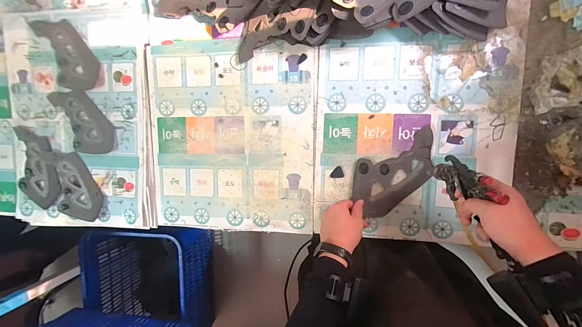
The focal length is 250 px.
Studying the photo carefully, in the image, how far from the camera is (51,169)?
2.242 feet

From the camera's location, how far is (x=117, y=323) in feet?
3.66

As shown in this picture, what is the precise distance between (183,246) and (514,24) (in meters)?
1.28

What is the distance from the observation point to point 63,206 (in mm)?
668

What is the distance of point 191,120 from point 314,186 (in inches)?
12.98

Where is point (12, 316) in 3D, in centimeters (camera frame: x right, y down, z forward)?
(-111.8, 61.3, 100.1)

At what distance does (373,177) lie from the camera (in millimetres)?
531

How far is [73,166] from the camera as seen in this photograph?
2.206ft

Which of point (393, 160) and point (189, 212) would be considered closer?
point (393, 160)

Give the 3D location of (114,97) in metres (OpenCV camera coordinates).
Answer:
(-0.445, -0.168, 0.631)

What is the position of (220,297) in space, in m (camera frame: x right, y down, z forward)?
(-0.447, 0.848, 1.574)

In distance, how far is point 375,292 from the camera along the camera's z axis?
421mm

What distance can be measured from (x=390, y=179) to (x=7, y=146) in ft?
3.45

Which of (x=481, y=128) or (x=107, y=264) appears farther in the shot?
(x=107, y=264)

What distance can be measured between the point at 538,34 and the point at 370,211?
465mm

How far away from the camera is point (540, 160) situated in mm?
475

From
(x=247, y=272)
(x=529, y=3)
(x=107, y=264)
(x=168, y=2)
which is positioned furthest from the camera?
(x=247, y=272)

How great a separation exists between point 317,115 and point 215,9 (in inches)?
12.51

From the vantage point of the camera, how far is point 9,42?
688 mm

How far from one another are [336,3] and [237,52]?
0.24 metres

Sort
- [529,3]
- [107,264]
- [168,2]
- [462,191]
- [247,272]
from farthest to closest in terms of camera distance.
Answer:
[247,272]
[107,264]
[168,2]
[529,3]
[462,191]

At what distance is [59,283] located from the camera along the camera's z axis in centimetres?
112.3

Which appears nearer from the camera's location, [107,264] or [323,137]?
[323,137]
